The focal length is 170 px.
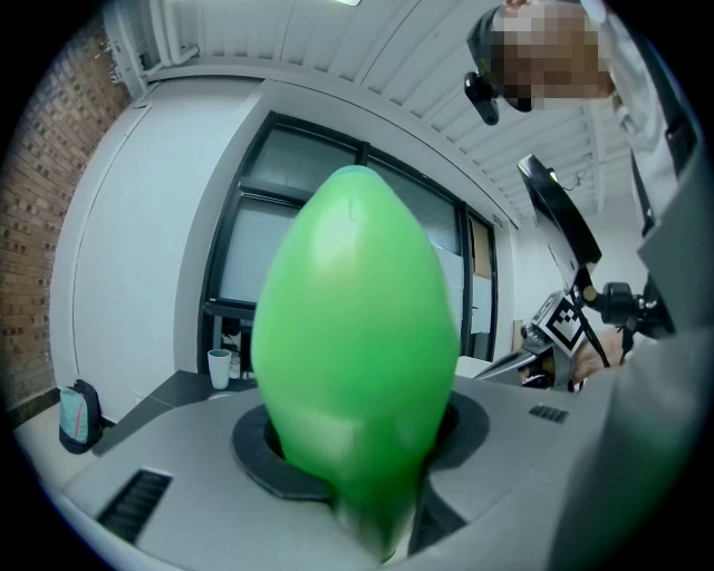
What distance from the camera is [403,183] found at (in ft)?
5.454

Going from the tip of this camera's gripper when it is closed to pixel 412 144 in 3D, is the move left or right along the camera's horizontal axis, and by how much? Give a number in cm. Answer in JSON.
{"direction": "right", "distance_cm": 51.9}

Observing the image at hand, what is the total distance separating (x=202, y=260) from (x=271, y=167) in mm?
878

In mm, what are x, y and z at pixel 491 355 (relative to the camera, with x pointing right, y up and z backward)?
(2119, -1159, -2153)

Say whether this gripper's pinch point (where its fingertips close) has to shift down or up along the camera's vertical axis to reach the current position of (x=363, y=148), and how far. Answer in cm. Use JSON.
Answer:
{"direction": "up", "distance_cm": 133.9}

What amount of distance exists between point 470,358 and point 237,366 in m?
2.417

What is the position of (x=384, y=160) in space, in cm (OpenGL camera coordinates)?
(26.9, 127.6, -151.1)

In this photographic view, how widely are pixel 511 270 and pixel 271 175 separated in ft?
10.778

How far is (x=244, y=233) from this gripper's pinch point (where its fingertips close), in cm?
121.8

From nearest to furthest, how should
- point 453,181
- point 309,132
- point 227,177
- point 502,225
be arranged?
point 227,177
point 309,132
point 453,181
point 502,225

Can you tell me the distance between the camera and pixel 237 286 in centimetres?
94.5

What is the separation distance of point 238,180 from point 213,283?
70.2cm

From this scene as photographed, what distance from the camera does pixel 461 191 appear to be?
1.851 meters

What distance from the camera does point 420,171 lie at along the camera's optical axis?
1.658m

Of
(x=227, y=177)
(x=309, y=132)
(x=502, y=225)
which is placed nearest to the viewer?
(x=227, y=177)

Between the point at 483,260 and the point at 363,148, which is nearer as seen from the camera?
the point at 363,148

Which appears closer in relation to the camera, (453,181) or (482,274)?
(453,181)

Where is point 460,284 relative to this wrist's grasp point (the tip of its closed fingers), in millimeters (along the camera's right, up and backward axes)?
(1263, 25, -1808)

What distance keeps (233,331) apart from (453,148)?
280.6 centimetres

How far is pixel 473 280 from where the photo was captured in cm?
201.5

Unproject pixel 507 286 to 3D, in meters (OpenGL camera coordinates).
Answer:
(2.330, -0.053, -2.139)

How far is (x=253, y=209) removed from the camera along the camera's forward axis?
39.53 inches

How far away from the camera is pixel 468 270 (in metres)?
1.934

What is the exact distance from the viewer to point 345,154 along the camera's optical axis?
1.389m

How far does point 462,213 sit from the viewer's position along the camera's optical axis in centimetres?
204.7

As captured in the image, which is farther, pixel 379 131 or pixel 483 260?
pixel 483 260

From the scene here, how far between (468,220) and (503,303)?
56.19 inches
